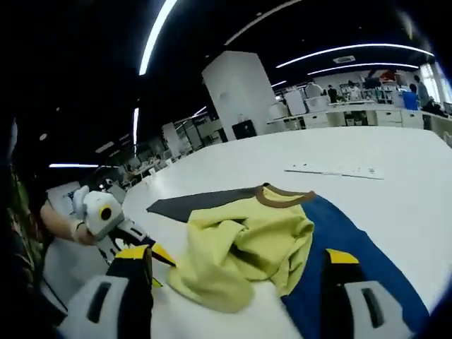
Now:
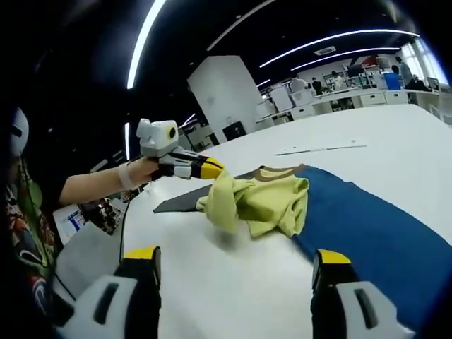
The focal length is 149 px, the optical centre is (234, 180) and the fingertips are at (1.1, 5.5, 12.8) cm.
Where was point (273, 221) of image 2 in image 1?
[266, 272]
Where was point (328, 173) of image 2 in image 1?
[340, 212]
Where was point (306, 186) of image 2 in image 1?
[311, 229]
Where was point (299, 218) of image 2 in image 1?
[294, 273]
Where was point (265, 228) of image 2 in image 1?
[258, 276]
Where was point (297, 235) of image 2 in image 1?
[286, 297]
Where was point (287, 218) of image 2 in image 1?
[279, 275]
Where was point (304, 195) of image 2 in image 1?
[306, 242]
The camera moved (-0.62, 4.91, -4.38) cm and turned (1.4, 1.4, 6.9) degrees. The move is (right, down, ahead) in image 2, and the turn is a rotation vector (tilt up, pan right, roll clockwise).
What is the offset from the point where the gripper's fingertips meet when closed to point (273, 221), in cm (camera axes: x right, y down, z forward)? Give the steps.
Match in image 1: (266, 272)
Lens distortion: too large to triangulate
Estimated depth ≈ 19.4 cm
Right of the camera ≈ 5.3 cm
Down from the camera ≈ 5.6 cm
From the fingertips = (right, down, depth) - fingertips = (5.3, 5.6, 19.4) - (1.1, 5.5, 12.8) = (4.2, 0.1, 6.6) cm
Is that point where the fingertips would close? no
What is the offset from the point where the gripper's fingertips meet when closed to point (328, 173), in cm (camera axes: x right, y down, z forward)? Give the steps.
Match in image 1: (340, 212)
Lens distortion: too large to triangulate
Estimated depth ≈ 24.0 cm
Right of the camera ≈ 17.6 cm
Down from the camera ≈ -1.4 cm
From the fingertips = (right, down, depth) - fingertips = (17.6, -1.4, 24.0) - (1.1, 5.5, 12.8) = (16.5, -6.9, 11.2) cm
Is that point where the fingertips would close? no
